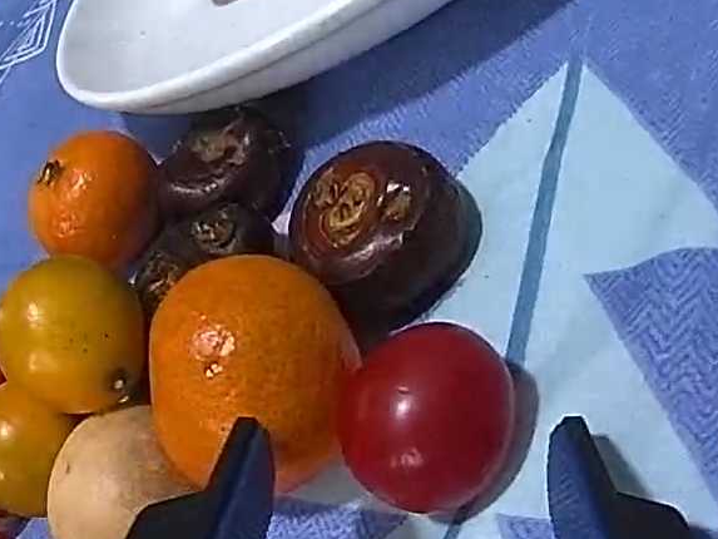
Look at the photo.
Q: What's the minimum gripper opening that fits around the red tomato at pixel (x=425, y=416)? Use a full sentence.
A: For the red tomato at pixel (x=425, y=416), the width is 3.2 centimetres.
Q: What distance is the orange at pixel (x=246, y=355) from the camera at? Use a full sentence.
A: Along the camera's viewing axis, the orange at pixel (x=246, y=355) is 13.3 centimetres out.
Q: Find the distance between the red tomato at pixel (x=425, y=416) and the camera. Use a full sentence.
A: The red tomato at pixel (x=425, y=416) is at a depth of 12.2 centimetres.
